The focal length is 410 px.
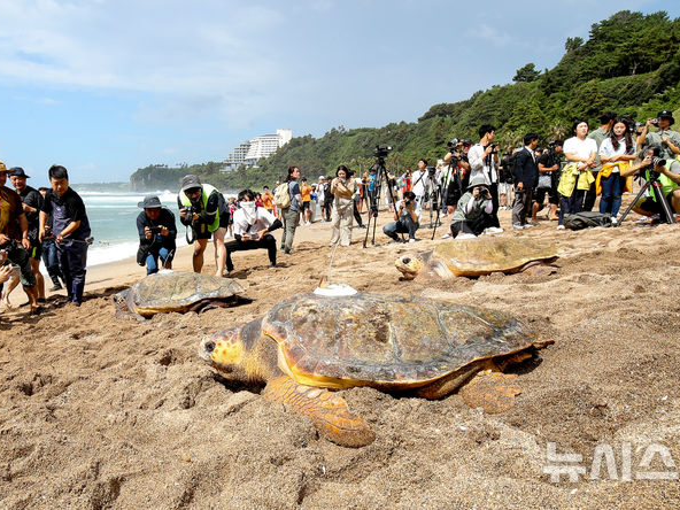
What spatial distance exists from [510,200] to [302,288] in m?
11.9

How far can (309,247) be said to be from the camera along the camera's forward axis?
9.42 meters

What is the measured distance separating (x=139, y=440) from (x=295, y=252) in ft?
22.8

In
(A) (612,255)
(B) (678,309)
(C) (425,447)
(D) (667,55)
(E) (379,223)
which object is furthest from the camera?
(D) (667,55)

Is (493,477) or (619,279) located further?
(619,279)

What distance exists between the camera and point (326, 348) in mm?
2376

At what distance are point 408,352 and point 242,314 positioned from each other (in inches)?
89.8

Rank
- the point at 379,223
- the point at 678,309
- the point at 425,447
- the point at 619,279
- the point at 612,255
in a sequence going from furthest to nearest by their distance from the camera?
the point at 379,223 > the point at 612,255 > the point at 619,279 > the point at 678,309 > the point at 425,447

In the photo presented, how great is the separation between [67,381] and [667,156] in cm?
847

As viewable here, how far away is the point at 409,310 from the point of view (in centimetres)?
255

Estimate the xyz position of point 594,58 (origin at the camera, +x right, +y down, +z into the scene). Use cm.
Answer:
(3657, -2837, 5986)

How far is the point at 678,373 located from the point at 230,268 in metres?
5.76

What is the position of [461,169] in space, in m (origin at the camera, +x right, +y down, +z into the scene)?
(2.30, -1.63, 7.86)

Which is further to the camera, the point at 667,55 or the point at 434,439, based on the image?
the point at 667,55

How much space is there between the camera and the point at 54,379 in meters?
2.82

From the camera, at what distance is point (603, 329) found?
270cm

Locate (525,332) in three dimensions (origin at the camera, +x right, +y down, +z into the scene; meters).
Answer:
(1.13, 0.47, 2.53)

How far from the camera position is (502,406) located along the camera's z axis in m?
2.09

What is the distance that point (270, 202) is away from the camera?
1516 cm

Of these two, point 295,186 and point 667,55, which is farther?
point 667,55

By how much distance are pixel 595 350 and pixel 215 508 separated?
221 cm

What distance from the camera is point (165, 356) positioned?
10.2 feet

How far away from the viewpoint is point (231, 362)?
2.65m
